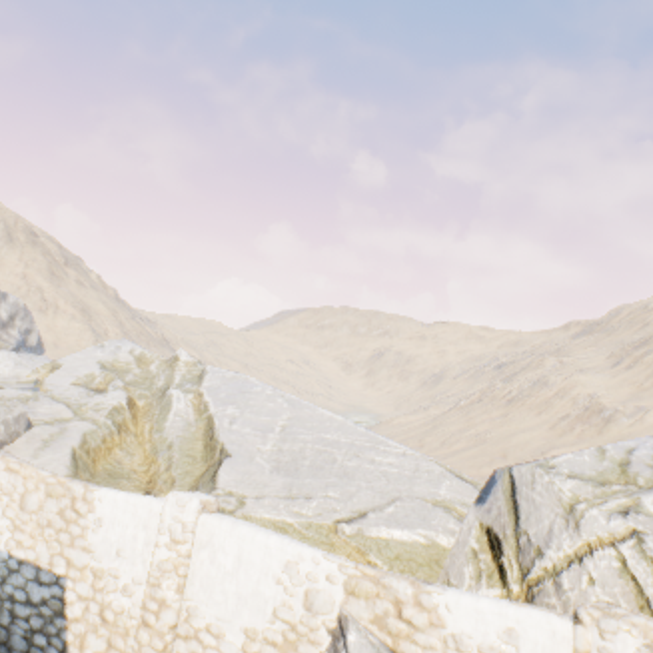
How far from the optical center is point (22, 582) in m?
12.6

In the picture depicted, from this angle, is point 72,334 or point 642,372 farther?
point 642,372

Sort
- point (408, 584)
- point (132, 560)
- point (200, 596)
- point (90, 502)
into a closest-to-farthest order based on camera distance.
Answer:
point (408, 584) < point (200, 596) < point (132, 560) < point (90, 502)

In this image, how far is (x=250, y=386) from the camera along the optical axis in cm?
2070

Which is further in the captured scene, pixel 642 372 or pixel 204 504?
pixel 642 372

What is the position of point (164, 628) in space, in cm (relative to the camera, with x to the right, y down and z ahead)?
(-245, 443, 1064)

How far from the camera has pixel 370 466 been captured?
49.6ft

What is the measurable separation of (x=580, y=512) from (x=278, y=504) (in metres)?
6.12

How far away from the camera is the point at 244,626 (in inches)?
398

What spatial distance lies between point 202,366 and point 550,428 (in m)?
53.5

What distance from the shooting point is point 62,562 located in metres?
12.2

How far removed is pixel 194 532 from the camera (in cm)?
1086

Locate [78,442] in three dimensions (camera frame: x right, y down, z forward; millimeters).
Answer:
(-6541, 2895, 17679)

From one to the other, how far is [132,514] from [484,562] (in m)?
5.82

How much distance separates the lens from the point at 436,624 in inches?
344

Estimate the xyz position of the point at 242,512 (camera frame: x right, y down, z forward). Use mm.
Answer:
(-1654, 3516, 13433)

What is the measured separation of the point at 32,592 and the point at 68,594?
92cm

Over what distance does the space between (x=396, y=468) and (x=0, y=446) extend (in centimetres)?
1001

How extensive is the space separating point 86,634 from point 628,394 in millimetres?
72398

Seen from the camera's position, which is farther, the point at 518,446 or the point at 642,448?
the point at 518,446

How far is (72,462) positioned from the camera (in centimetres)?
1648

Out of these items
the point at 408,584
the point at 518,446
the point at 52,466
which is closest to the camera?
the point at 408,584

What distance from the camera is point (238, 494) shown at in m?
14.2
